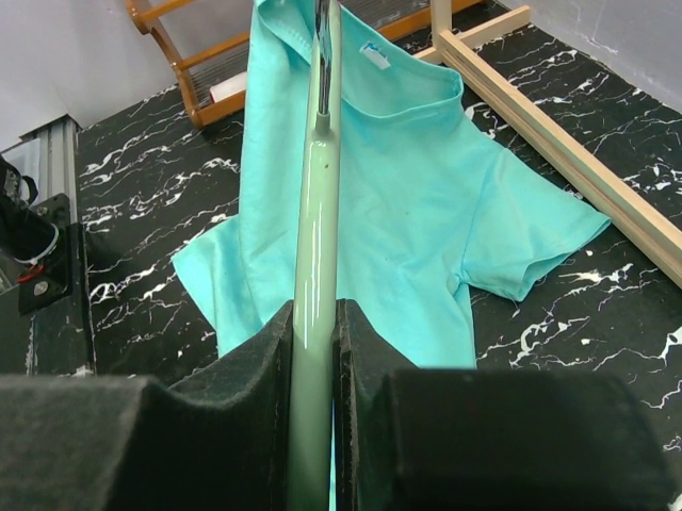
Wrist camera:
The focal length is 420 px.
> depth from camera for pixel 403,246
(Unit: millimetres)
approx. 435 millimetres
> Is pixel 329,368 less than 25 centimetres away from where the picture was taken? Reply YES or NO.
YES
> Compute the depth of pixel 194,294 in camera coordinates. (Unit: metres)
approx. 0.470 metres
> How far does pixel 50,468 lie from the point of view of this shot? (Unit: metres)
approx. 0.029 metres
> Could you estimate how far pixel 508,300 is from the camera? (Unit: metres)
approx. 0.390 metres
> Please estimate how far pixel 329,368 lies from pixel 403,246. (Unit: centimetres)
approx. 33.3 centimetres
